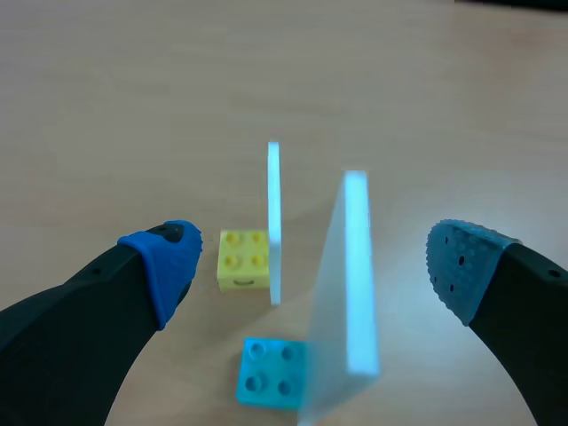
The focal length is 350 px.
the depth at the yellow brick near (241, 259)? A rough figure will do. Say it as you would aloud.
Answer: nineteen centimetres
What's the depth of the spot at pixel (268, 105) in this frame? A rough figure will do. Say it as you would aloud.
Answer: thirty-one centimetres
is the camera less than 8 centimetres away from the cyan brick near (265, 370)
Answer: no
